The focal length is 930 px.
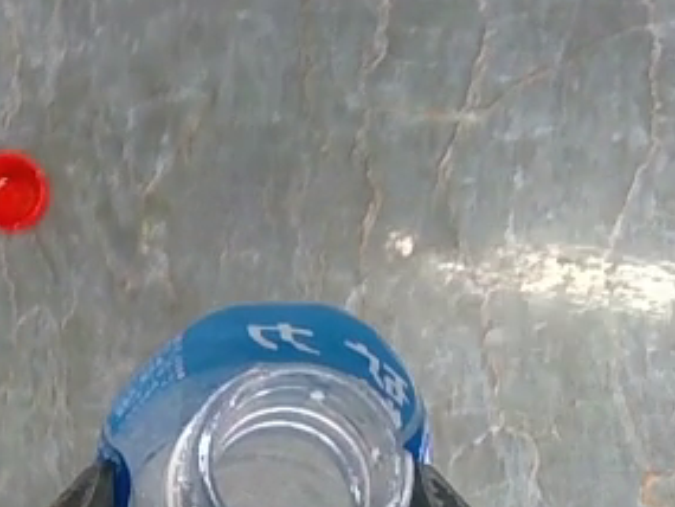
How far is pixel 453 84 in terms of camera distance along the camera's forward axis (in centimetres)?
37.8

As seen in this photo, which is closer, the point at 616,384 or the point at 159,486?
the point at 159,486

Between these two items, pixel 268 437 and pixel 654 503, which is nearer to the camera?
pixel 268 437

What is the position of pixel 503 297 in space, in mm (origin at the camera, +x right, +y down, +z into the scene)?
(64, 18, 366)

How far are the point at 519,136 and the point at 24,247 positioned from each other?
0.200 meters

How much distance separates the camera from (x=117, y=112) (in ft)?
1.223

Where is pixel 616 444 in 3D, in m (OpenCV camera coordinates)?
(0.107, 0.074, 0.359)

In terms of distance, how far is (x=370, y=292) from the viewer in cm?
36.4

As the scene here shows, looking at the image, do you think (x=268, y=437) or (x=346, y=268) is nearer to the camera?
(x=268, y=437)

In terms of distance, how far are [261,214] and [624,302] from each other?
0.145 meters

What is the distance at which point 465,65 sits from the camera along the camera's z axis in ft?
1.244

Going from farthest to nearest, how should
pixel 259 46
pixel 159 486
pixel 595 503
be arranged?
pixel 259 46 > pixel 595 503 > pixel 159 486

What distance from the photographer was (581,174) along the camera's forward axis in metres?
0.374

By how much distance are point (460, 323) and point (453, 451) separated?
5.0cm

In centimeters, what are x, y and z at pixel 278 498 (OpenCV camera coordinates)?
(-0.8, 3.2, 11.9)

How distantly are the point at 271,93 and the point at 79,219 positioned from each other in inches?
3.57

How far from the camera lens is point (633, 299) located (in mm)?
367

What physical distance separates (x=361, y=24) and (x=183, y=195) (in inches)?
3.83

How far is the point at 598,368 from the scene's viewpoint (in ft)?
1.190

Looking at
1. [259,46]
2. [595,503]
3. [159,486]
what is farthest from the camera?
[259,46]

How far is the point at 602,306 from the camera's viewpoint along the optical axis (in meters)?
0.366

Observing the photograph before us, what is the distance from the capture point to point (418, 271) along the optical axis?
14.42 inches
